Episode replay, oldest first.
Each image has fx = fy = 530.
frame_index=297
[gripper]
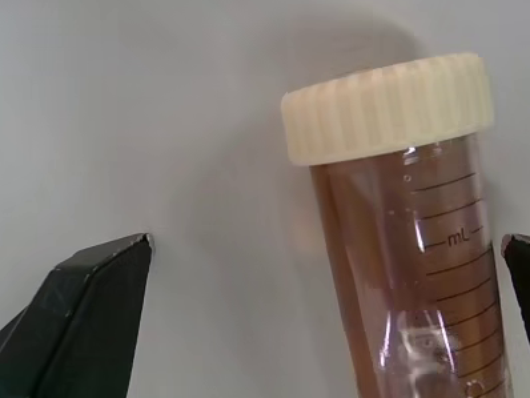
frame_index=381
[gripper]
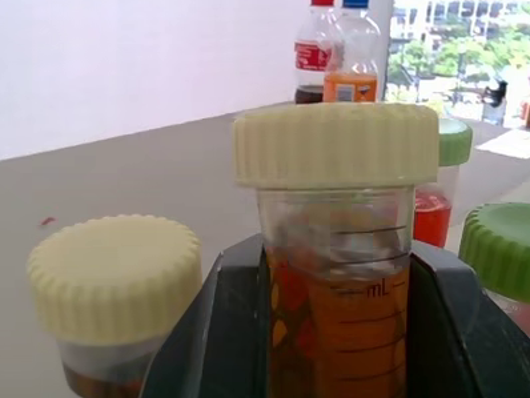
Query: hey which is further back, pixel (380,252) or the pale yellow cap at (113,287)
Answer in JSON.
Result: {"value": "pale yellow cap at (113,287)"}
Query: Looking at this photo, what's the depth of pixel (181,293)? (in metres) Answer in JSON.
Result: {"value_m": 0.104}
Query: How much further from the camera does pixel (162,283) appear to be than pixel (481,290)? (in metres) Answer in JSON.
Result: {"value_m": 0.023}
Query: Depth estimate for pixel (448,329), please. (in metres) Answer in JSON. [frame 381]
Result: {"value_m": 0.069}
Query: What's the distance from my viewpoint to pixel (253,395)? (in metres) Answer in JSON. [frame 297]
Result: {"value_m": 0.110}
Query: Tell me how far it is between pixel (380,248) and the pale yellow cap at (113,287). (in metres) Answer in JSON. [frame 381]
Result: {"value_m": 0.051}
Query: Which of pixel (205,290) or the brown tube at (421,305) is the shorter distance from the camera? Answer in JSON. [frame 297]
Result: {"value": "brown tube at (421,305)"}
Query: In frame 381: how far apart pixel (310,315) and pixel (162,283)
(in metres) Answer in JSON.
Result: {"value_m": 0.034}
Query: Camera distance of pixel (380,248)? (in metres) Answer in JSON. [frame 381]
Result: {"value_m": 0.080}
